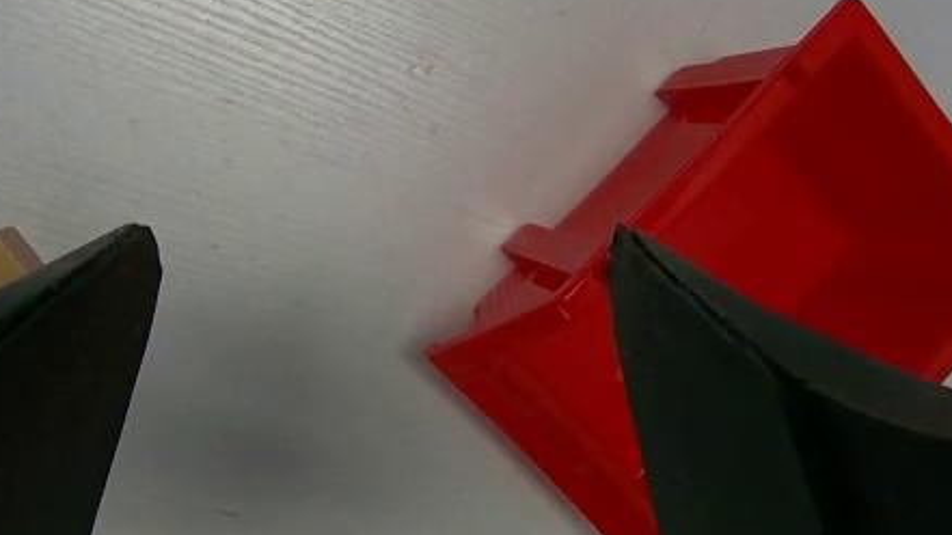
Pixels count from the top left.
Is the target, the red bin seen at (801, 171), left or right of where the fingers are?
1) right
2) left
1

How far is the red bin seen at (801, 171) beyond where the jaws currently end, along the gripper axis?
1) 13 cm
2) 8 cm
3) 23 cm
1

